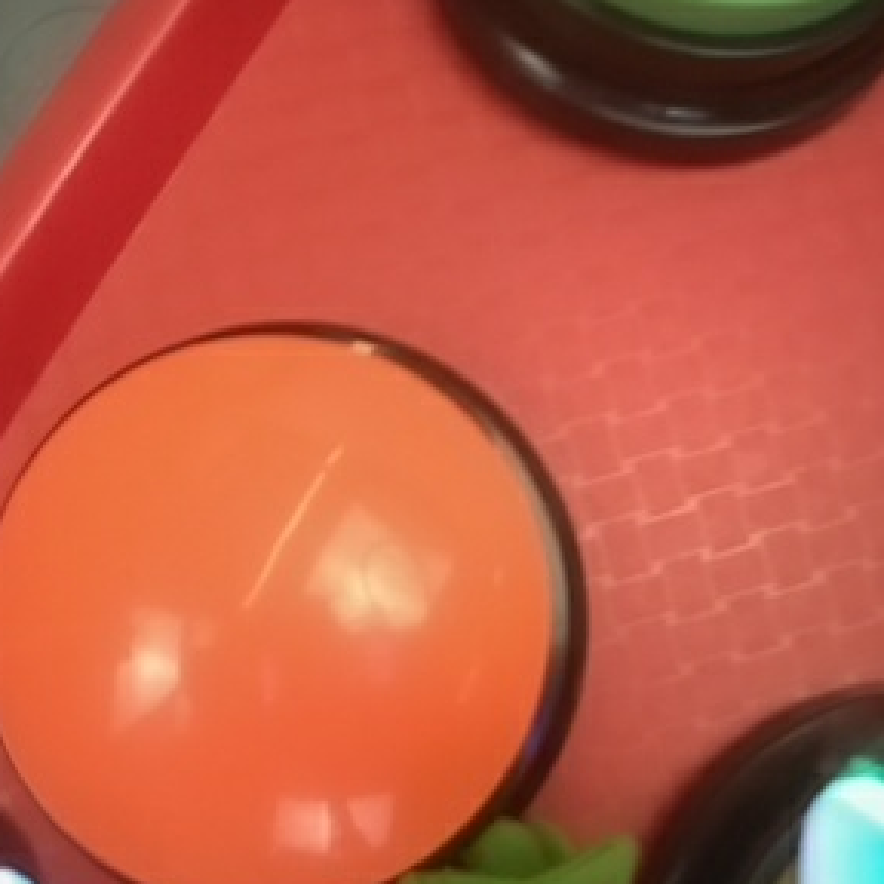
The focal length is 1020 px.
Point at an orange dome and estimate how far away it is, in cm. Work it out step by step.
Pixel: (271, 621)
Edges: (107, 385), (447, 852)
Size in pixels = sqrt((447 - 107)^2 + (852 - 385)^2) = 578 px
Physical size ≈ 7.1 cm
Distance = focal length * physical size / size in pixels = 1020 * 7.1 / 578 = 12.5 cm
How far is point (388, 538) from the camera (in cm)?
12.3
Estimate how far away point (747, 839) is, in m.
0.13
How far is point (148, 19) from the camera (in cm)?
15.0
